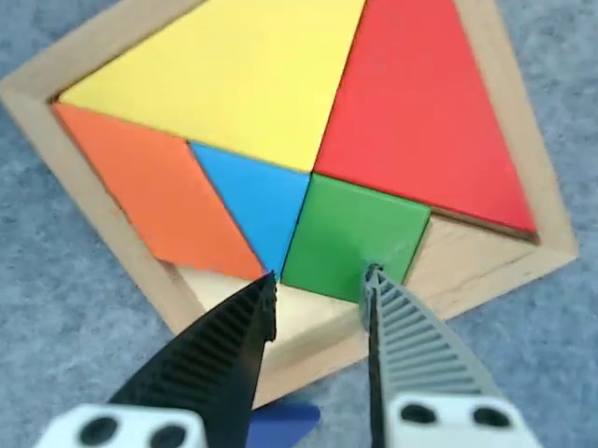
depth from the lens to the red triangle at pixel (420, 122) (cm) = 11.1
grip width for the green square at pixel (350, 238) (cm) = 3.6
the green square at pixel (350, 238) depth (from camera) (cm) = 12.2
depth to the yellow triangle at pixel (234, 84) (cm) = 10.8
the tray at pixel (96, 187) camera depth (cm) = 11.8
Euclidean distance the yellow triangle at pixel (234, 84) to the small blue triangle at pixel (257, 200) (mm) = 31
